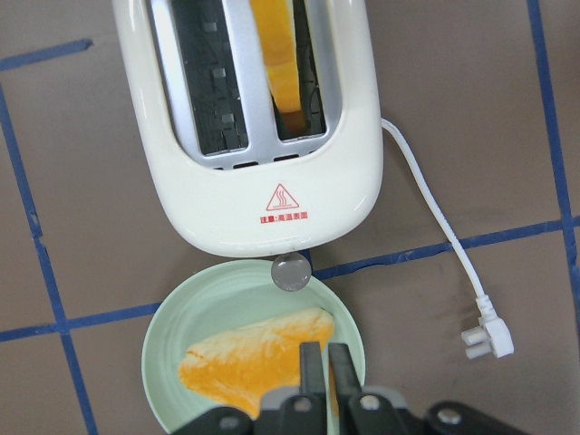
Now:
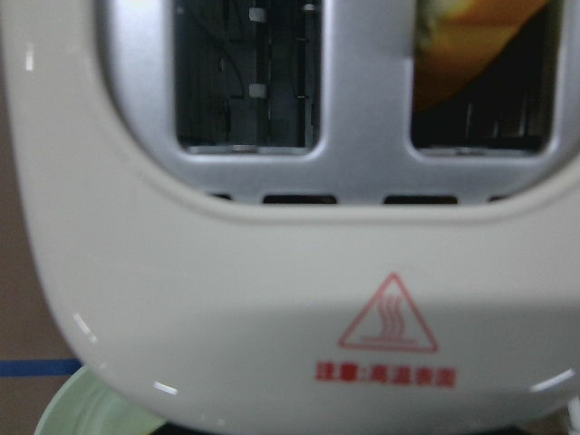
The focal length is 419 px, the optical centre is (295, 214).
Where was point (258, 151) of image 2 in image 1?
[230, 151]
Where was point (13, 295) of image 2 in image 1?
[117, 268]
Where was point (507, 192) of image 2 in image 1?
[314, 149]
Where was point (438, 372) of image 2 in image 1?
[300, 213]
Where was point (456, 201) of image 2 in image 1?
[298, 155]
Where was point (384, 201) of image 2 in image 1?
[274, 160]
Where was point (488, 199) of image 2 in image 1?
[309, 153]
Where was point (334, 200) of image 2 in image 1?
[257, 163]
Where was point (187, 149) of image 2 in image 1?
[205, 155]
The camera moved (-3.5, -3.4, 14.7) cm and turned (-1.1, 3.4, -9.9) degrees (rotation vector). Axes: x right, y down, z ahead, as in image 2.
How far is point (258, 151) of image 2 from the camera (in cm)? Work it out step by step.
In image 1: (230, 151)
Lens distortion: small
With the camera's turn undone = (230, 151) rotated by (1.1, -3.4, 9.9) degrees = (217, 130)
Disparity in x = 217 - 258 = -41 px
Pixels from centre = 217 - 295 = -78 px
Depth = (focal length * move right - pixels from centre * move ahead) / disparity = (419 * (-3.5) - (-78) * 14.7) / (-41) = (-1466.5 - (-1146.6)) / (-41) = -319.9 / (-41) = 7.8 cm
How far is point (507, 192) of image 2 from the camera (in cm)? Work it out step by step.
In image 1: (314, 149)
Lens distortion: small
With the camera's turn undone = (314, 149) rotated by (1.1, -3.4, 9.9) degrees = (301, 143)
Disparity in x = 301 - 507 = -206 px
Pixels from centre = 301 - 295 = 6 px
Depth = (focal length * move right - pixels from centre * move ahead) / disparity = (419 * (-3.5) - 6 * 14.7) / (-206) = (-1466.5 - 88.2) / (-206) = -1554.7 / (-206) = 7.5 cm
